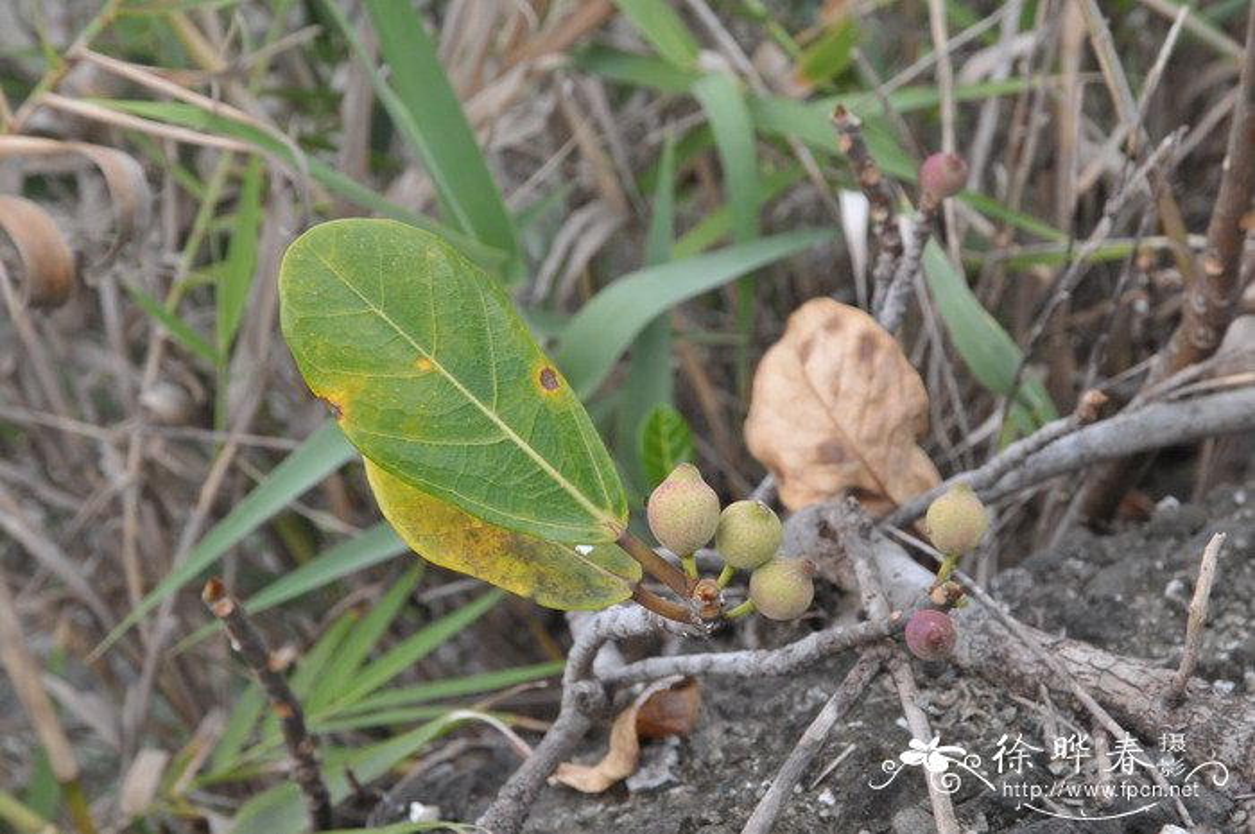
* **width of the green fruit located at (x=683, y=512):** 10 mm.
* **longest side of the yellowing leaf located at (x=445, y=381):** 59 mm.
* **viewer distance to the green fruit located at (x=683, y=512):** 271 mm.
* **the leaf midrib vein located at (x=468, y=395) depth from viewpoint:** 280 mm.
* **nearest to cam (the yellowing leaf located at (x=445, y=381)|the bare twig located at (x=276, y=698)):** The yellowing leaf.
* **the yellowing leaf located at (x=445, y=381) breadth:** 28 mm.
